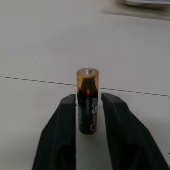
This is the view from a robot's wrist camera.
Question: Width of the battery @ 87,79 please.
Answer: 0.012 m

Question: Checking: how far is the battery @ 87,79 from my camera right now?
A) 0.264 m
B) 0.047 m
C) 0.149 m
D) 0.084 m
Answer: D)

